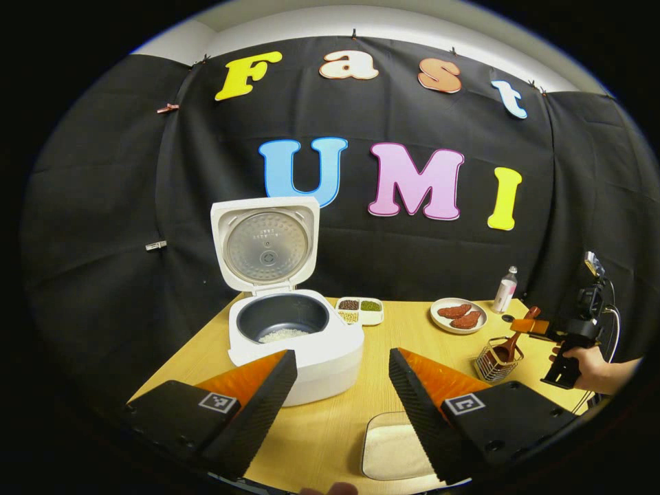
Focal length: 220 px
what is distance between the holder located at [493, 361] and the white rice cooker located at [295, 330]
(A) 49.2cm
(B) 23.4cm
A
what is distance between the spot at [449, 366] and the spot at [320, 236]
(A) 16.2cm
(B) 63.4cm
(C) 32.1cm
B
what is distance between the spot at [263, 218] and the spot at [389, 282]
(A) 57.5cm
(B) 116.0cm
A
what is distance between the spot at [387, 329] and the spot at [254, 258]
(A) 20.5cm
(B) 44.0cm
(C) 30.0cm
B
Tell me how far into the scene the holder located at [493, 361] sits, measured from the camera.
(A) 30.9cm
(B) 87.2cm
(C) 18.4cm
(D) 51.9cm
A
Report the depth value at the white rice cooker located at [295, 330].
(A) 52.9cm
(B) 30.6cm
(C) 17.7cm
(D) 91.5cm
A
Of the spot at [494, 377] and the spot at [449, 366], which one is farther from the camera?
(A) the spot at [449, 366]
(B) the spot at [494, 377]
A
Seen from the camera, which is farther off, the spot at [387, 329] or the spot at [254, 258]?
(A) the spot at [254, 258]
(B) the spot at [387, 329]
B
